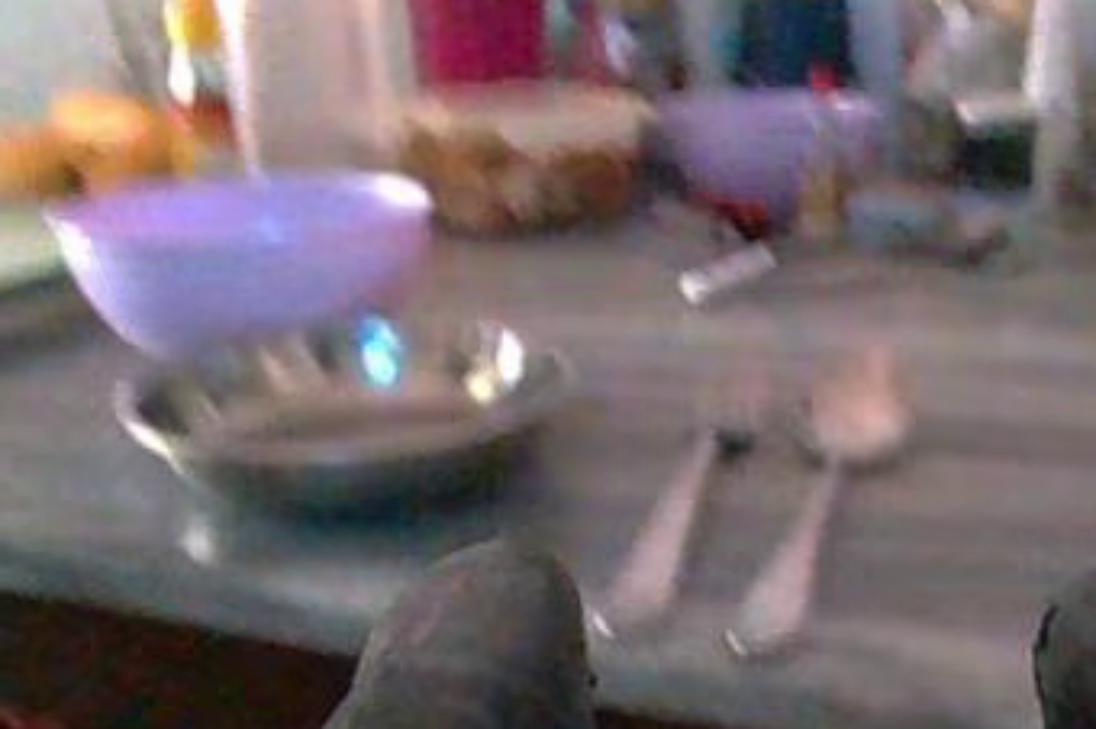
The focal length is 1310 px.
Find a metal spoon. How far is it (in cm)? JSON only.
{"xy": [633, 608], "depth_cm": 33.0}
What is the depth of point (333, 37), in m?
0.656
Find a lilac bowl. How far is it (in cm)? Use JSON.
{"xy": [743, 146], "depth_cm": 74.8}
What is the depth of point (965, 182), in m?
0.800
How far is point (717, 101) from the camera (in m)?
0.774
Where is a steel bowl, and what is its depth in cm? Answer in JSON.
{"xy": [346, 414], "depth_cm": 44.7}
